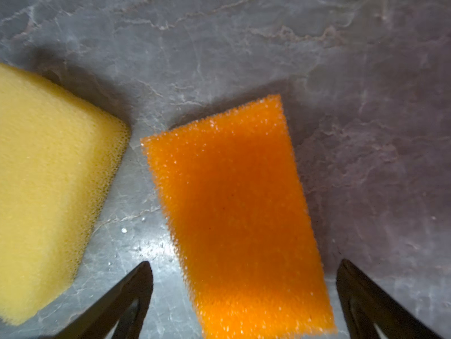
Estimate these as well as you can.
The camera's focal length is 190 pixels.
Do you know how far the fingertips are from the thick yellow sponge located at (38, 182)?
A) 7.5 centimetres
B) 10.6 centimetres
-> B
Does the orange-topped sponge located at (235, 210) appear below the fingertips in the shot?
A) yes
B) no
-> B
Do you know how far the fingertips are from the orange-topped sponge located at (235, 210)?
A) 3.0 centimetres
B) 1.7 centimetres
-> A
